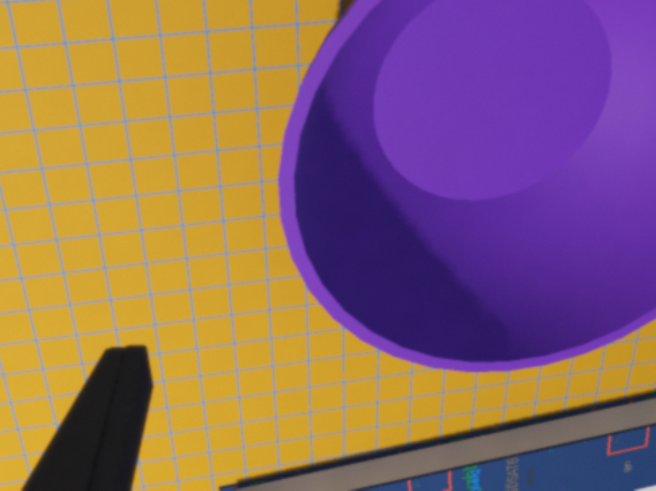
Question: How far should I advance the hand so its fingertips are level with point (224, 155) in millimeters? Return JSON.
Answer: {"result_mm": 96}

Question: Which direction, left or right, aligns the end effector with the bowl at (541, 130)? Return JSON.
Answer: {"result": "right"}

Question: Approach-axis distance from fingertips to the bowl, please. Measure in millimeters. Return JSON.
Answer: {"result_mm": 107}

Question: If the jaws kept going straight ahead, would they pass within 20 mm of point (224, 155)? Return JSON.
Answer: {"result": false}

